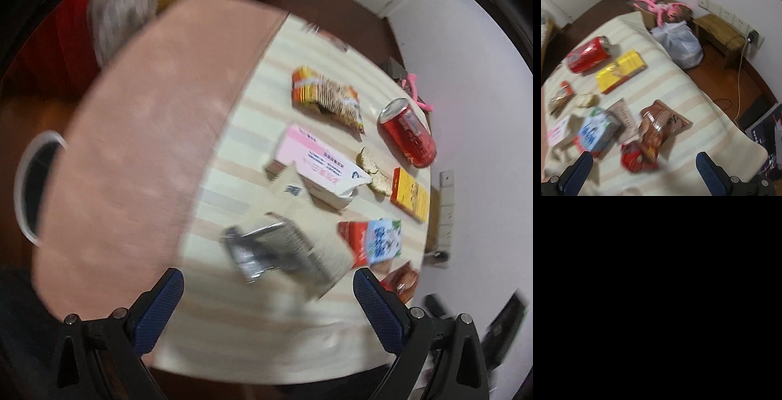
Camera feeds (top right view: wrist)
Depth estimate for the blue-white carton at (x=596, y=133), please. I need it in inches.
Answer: 7 inches.
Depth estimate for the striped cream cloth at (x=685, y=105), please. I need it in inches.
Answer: 8 inches.
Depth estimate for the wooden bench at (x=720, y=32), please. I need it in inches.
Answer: 20 inches.
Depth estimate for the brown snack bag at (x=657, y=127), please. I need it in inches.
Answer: 6 inches.
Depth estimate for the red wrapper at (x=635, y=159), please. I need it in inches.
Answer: 5 inches.
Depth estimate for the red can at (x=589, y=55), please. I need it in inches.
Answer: 9 inches.
